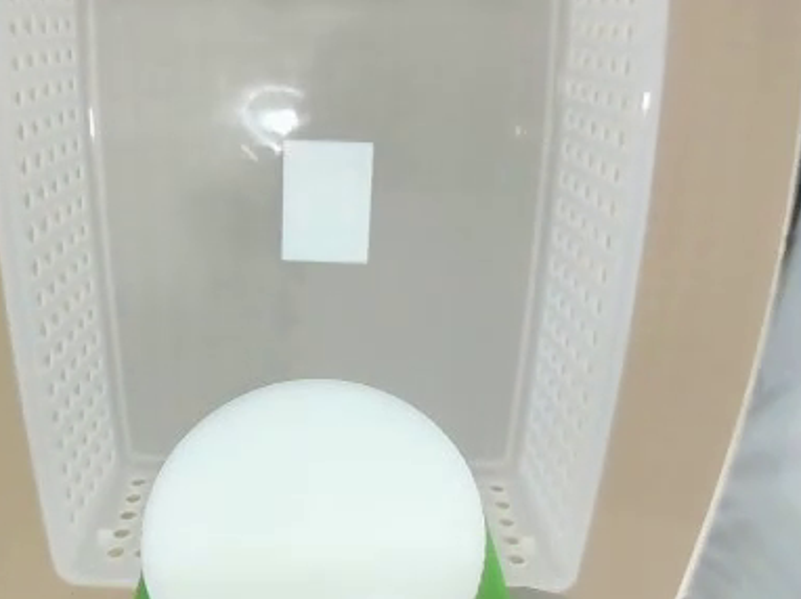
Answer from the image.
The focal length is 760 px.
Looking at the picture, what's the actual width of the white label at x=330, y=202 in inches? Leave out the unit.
1.4

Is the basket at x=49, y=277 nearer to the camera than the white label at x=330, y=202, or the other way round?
basket

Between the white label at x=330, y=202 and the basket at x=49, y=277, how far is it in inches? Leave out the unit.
4.5

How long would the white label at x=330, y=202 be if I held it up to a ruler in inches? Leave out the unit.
2.0

